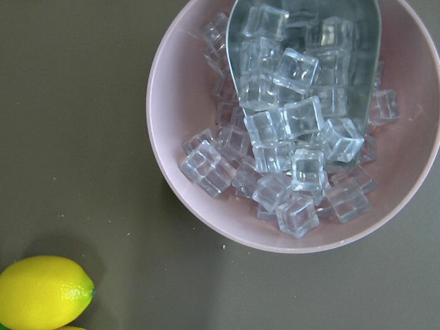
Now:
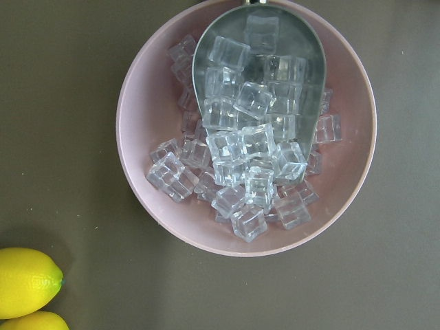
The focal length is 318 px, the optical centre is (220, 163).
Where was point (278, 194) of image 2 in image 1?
[330, 183]
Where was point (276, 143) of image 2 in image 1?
[325, 119]
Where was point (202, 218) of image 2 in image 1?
[242, 215]
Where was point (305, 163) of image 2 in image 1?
[361, 140]
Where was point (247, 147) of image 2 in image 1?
[291, 125]
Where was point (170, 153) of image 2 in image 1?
[204, 141]
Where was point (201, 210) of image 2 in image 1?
[240, 206]
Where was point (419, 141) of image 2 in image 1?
out of view
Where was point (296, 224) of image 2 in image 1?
[354, 216]
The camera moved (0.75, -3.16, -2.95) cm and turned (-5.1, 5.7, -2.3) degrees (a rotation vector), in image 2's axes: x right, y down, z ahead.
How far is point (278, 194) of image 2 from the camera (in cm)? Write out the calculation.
Match in image 1: (330, 183)
Lens distortion: small
Without the rotation = (330, 183) rotated by (5.1, -5.7, 2.3) degrees = (295, 158)
Shift in y = 158 − 194 = -36 px
Pixels from centre = 158 − 163 = -5 px
Depth = (focal length × move down − pixels from centre × move ahead) ÷ shift = (318 × (-3.16) − (-5) × (-2.95)) ÷ (-36) = (-1004.88 − 14.75) ÷ (-36) = -1019.63 ÷ (-36) = 28.3 cm
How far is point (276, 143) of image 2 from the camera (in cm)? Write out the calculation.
Match in image 1: (325, 119)
Lens distortion: small
Without the rotation = (325, 119) rotated by (5.1, -5.7, 2.3) degrees = (294, 95)
Shift in y = 95 − 143 = -48 px
Pixels from centre = 95 − 163 = -68 px
Depth = (focal length × move down − pixels from centre × move ahead) ÷ shift = (318 × (-3.16) − (-68) × (-2.95)) ÷ (-48) = (-1004.88 − 200.6) ÷ (-48) = -1205.48 ÷ (-48) = 25.1 cm
